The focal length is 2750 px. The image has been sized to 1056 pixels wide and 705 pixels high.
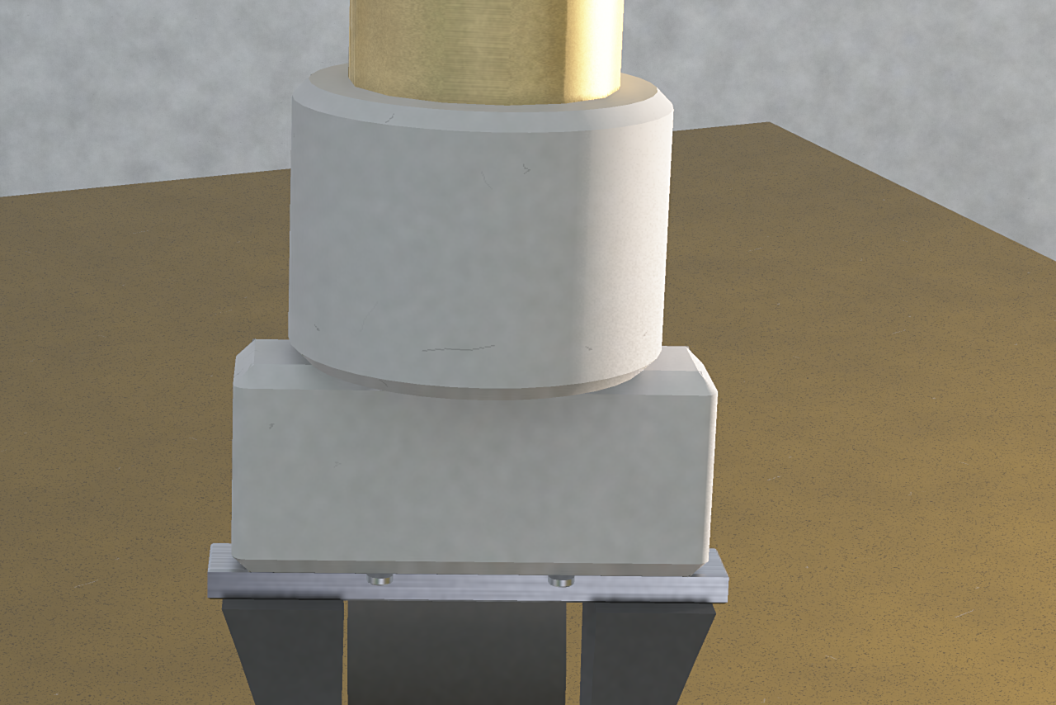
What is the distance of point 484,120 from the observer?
18.46 inches

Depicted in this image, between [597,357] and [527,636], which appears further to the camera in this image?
[527,636]

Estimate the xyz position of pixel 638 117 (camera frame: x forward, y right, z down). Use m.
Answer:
(0.482, 0.019, -0.041)

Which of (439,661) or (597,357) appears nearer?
(597,357)

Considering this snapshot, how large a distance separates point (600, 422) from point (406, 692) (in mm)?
385

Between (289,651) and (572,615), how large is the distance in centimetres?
72.0

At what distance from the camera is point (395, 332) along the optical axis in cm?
47.9

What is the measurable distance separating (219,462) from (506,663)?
54.9 cm

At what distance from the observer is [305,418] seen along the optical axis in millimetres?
501

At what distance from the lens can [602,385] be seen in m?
0.491

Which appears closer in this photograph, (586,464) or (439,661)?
(586,464)

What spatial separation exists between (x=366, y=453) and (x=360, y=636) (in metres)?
0.374

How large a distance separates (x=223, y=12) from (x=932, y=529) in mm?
2740

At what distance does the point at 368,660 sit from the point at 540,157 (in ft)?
1.390

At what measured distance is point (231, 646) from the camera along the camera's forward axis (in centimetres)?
119.1

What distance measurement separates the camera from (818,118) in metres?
3.956

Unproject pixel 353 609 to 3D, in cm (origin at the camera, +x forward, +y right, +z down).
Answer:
(87.2, -5.5, 8.1)

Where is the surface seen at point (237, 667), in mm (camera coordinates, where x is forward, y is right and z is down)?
(1172, -124, 134)

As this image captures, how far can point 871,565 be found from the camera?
1.284 meters

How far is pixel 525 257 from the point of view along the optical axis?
1.556 ft

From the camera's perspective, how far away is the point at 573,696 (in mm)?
1150
